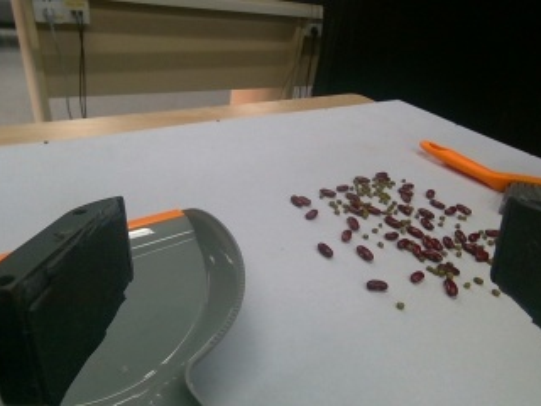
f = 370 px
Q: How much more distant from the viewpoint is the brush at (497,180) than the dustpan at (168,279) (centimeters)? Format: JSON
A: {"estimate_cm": 18.3}
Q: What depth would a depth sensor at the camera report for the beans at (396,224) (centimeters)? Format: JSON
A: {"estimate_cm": 32.7}
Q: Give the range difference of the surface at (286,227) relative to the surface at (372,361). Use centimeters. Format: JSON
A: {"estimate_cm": 9.9}
